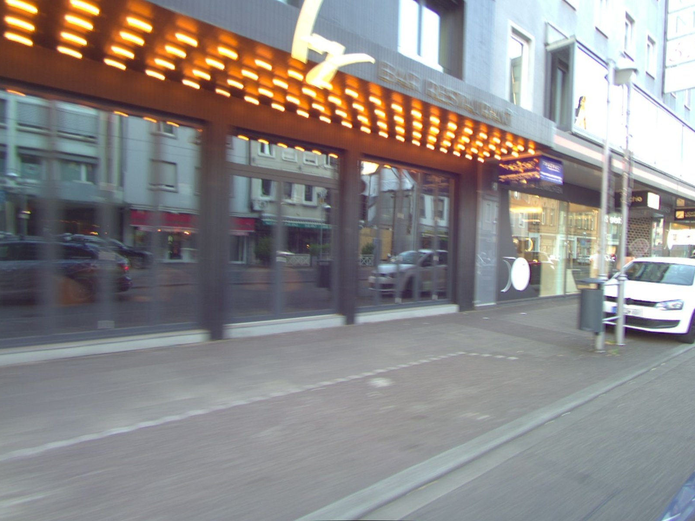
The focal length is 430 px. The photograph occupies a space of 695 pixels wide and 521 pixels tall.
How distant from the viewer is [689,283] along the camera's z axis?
24.7ft

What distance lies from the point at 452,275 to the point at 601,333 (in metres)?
3.21

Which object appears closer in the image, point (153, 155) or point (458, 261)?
point (153, 155)

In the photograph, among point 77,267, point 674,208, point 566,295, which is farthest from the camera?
point 674,208

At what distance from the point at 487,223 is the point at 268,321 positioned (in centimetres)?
597

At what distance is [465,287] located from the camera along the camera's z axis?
974cm

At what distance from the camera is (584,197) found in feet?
43.6

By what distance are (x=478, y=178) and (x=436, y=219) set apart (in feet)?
5.18

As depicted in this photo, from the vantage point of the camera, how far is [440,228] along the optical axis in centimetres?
978

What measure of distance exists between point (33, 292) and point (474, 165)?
1034 centimetres

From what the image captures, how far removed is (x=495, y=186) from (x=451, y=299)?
9.53 feet

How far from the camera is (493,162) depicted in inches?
402

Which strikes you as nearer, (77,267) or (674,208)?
(77,267)

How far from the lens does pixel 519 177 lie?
9.30m

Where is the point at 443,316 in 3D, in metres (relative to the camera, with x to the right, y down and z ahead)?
(1.98, 1.11, 8.78)

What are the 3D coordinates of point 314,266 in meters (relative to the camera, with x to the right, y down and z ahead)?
(-0.60, 0.11, 7.95)

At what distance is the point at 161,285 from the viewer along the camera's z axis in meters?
6.10

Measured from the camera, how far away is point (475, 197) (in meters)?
9.92

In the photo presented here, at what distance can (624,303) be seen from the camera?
7576 millimetres

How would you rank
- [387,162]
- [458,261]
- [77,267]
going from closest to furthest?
[387,162], [458,261], [77,267]

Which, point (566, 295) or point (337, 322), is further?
point (566, 295)

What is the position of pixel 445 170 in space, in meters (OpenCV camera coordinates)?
(2.16, -1.91, 9.42)

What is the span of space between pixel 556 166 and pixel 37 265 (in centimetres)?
1143
